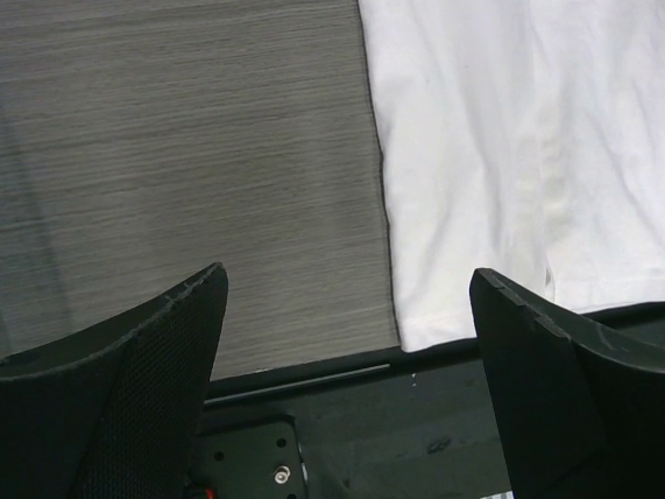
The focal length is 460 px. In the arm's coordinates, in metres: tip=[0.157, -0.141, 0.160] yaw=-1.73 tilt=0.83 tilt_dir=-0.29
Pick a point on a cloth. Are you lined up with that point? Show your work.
Cloth: at (531, 76)
Where the gripper would land if lowered vertically: (323, 236)
Offset right in the image ≈ 0.137 m
Offset up in the image ≈ 0.105 m
Image right, in the arm's axes = (cos(yaw), sin(yaw)) = (cos(-1.73), sin(-1.73)) = (-0.159, -0.987)
Image up, in the arm's axes = (-sin(yaw), cos(yaw)) = (0.987, -0.159)
Move = offset right · image right + offset up · image up = 0.137 · (-0.159, -0.987) + 0.105 · (0.987, -0.159) = (0.082, -0.152) m
Target = tip + move = (0.157, -0.141) + (0.082, -0.152) = (0.239, -0.293) m
Length of the move = √(0.082² + (-0.152)²) = 0.173 m
Lined up (within 0.02 m)? 0.173 ≥ 0.02, so no
